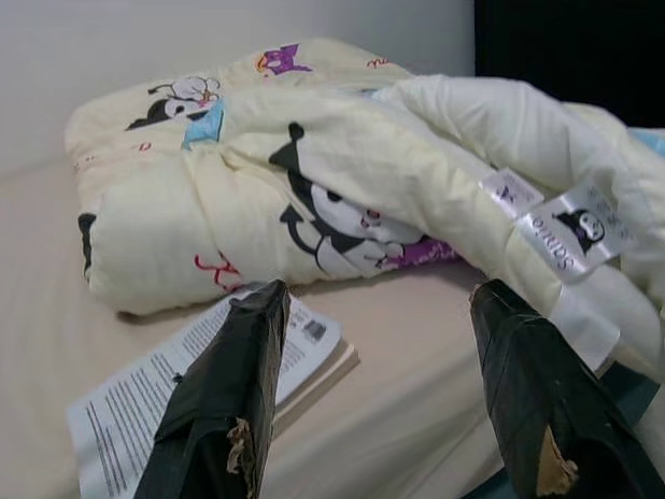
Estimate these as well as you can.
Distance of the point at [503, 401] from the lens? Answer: The point at [503, 401] is at a depth of 8.3 cm.
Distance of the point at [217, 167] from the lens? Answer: The point at [217, 167] is at a depth of 41.8 cm.
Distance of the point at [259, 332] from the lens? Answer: The point at [259, 332] is at a depth of 7.9 cm.
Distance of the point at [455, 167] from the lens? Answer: The point at [455, 167] is at a depth of 34.0 cm.
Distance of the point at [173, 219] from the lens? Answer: The point at [173, 219] is at a depth of 38.0 cm.
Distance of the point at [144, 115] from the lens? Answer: The point at [144, 115] is at a depth of 79.8 cm.
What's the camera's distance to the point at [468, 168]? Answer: The camera sees the point at [468, 168] at a depth of 34.2 cm.
